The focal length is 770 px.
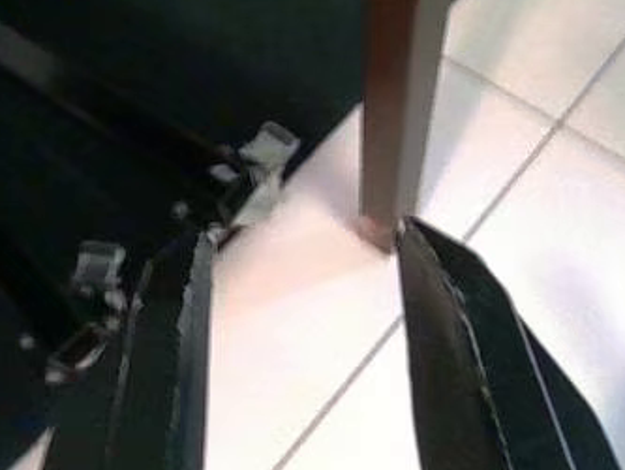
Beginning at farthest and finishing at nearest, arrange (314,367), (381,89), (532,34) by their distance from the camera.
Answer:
(532,34), (314,367), (381,89)

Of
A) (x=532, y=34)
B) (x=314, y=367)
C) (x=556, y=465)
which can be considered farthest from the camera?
(x=532, y=34)

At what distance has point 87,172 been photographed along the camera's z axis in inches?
32.23

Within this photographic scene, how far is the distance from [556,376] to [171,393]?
0.04m

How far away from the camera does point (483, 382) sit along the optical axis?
8.0cm

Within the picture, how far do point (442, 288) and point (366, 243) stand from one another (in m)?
0.71

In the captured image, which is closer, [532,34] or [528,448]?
[528,448]

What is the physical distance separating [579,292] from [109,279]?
17.99 inches

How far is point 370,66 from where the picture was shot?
1.730 feet

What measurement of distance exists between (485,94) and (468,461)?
830mm

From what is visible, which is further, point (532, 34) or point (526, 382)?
point (532, 34)

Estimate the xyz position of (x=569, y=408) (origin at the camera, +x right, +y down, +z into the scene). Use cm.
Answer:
(2.5, 1.7, 7.9)

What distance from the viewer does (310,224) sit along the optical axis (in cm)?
81.4

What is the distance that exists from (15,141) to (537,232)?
0.58 metres

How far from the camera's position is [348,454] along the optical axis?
2.368ft

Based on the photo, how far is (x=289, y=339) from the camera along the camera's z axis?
766 mm

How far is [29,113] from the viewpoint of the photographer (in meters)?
0.85

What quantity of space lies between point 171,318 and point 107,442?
0.055 feet

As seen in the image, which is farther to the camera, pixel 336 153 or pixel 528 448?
pixel 336 153

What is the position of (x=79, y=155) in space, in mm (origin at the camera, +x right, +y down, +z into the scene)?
(-261, -88, 825)

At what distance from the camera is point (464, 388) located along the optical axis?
83 mm

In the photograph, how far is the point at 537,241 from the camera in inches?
31.48

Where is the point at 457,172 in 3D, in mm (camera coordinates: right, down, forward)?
(154, -69, 834)
